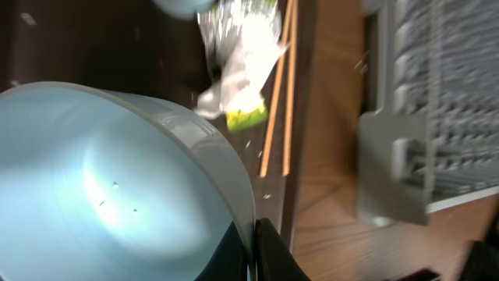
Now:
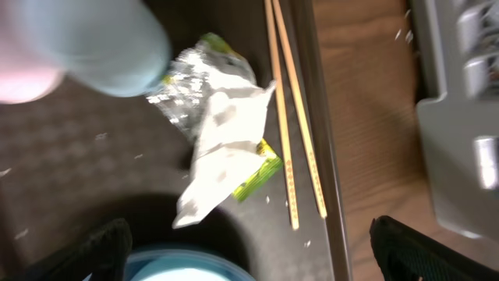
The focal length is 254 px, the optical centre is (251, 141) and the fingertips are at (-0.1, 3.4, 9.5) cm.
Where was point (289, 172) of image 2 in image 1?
[270, 127]
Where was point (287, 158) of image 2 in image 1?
[272, 115]
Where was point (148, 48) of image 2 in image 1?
out of view
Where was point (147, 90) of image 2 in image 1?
[199, 8]
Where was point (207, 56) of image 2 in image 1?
[253, 6]
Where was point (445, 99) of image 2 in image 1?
[380, 112]
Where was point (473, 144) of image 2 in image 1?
[392, 146]
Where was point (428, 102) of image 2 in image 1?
[368, 115]
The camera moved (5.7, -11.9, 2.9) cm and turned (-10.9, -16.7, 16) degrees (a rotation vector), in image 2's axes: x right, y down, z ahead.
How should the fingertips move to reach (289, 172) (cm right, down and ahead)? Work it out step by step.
In image 1: (270, 127)
Lens distortion: small
With the camera's turn undone = (270, 127) rotated by (10.9, 16.7, -16) degrees = (337, 59)
Parallax in y = 59 − 172 = -113 px
Pixels from centre = 59 − 141 = -82 px
Depth = (focal length × move down − pixels from centre × move ahead) ÷ parallax = (254 × (-11.9) − (-82) × 2.9) ÷ (-113) = (-3022.6 − (-237.8)) ÷ (-113) = -2784.8 ÷ (-113) = 24.6 cm
Right of the camera = (x − centre x) × depth ÷ focal length = (289 − 251) × 24.6 ÷ 254 = 3.7 cm
Down from the camera = (y − centre y) × depth ÷ focal length = (172 − 141) × 24.6 ÷ 254 = 3.0 cm
From the fingertips = (right, down, depth) − fingertips = (3.7, 3.0, 24.6) − (-0.1, 3.4, 9.5) = (3.8, -0.4, 15.1) cm
Would the fingertips close on that exact spot? no
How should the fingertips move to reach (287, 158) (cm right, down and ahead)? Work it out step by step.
In image 1: (272, 115)
Lens distortion: small
With the camera's turn undone = (272, 115) rotated by (10.9, 16.7, -16) degrees = (336, 45)
Parallax in y = 45 − 158 = -113 px
Pixels from centre = 45 − 141 = -96 px
Depth = (focal length × move down − pixels from centre × move ahead) ÷ parallax = (254 × (-11.9) − (-96) × 2.9) ÷ (-113) = (-3022.6 − (-278.4)) ÷ (-113) = -2744.2 ÷ (-113) = 24.3 cm
Right of the camera = (x − centre x) × depth ÷ focal length = (287 − 251) × 24.3 ÷ 254 = 3.4 cm
Down from the camera = (y − centre y) × depth ÷ focal length = (158 − 141) × 24.3 ÷ 254 = 1.6 cm
From the fingertips = (right, down, depth) − fingertips = (3.4, 1.6, 24.3) − (-0.1, 3.4, 9.5) = (3.5, -1.8, 14.8) cm
Would the fingertips close on that exact spot? no
